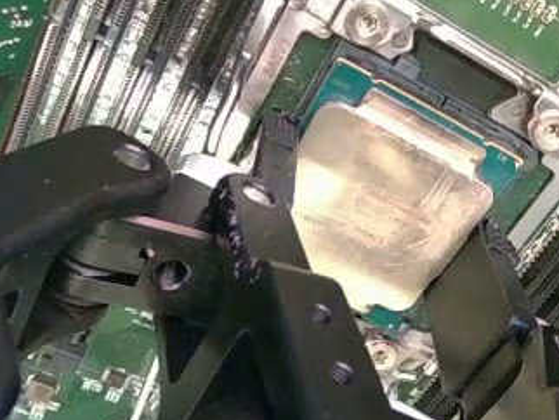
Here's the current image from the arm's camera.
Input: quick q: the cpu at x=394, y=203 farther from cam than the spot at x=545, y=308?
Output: No.
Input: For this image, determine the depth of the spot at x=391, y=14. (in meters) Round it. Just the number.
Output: 0.13
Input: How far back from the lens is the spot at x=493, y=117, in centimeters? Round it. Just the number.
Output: 15
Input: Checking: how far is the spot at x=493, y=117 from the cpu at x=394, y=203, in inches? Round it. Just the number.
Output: 1
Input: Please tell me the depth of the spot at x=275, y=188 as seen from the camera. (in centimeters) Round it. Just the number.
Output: 12
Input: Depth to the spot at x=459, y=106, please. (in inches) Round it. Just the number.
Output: 6
